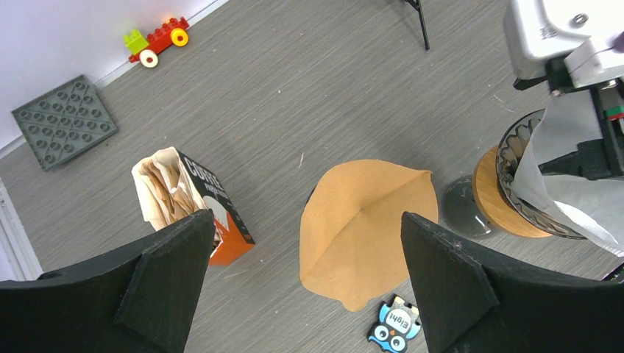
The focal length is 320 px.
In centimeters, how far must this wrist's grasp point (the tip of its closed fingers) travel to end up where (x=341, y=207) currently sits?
12.6

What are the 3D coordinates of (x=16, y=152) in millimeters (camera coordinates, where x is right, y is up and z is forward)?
(-513, 45, 547)

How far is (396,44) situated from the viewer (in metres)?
0.517

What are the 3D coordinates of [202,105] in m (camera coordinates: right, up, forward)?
(-0.182, 0.122, 0.530)

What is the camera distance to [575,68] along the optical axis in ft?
0.441

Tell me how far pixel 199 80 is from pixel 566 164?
20.27 inches

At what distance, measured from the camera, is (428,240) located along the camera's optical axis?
0.114m

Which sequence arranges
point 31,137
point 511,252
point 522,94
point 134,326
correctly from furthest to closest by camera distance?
point 31,137, point 522,94, point 511,252, point 134,326

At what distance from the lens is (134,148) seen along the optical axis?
52.4cm

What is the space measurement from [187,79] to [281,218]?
293 mm

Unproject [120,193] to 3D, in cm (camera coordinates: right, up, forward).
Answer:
(-30.9, -2.3, 50.9)

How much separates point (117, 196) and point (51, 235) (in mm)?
123

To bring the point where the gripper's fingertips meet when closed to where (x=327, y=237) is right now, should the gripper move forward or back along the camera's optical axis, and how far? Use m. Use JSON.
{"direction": "forward", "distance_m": 0.113}

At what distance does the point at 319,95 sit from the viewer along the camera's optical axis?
0.511 m

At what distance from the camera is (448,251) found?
0.319 ft

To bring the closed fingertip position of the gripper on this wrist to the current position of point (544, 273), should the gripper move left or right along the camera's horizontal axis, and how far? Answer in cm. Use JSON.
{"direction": "right", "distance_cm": 5.8}

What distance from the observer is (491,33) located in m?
0.504

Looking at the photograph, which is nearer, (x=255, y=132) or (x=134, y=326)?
(x=134, y=326)

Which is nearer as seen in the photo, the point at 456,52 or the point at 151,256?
the point at 151,256

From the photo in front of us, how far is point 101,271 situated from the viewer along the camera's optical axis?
0.247 feet

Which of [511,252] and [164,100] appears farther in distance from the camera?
[164,100]

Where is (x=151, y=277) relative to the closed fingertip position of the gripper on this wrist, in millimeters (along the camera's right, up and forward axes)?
(-44, -11, -59)

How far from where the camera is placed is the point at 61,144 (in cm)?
51.8

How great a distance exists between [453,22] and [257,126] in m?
0.362

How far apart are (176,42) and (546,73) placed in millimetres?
557

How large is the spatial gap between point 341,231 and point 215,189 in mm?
221

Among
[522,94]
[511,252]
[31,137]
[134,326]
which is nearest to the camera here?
[134,326]
